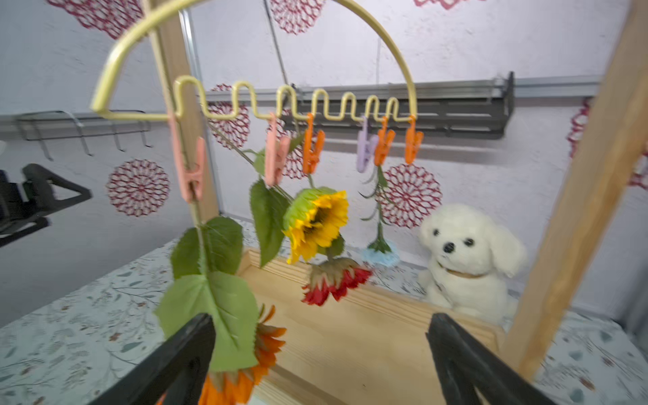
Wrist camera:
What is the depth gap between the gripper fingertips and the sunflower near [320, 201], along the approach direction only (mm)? 146 mm
